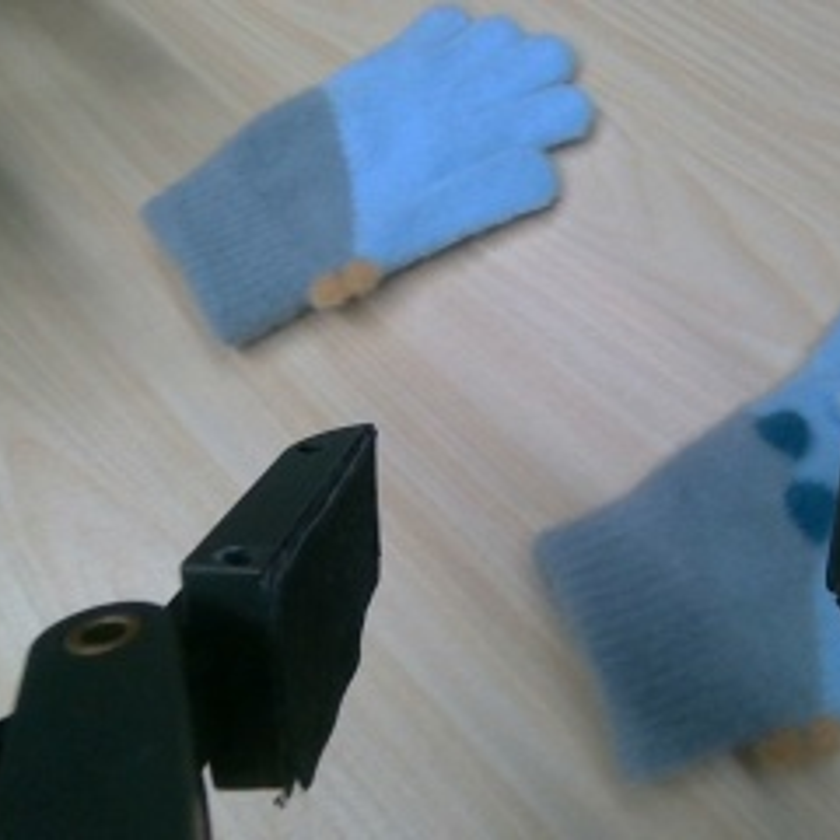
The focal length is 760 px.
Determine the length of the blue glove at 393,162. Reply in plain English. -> Somewhere around 0.133m.
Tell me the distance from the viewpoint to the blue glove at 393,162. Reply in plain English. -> I'd say 0.222m.
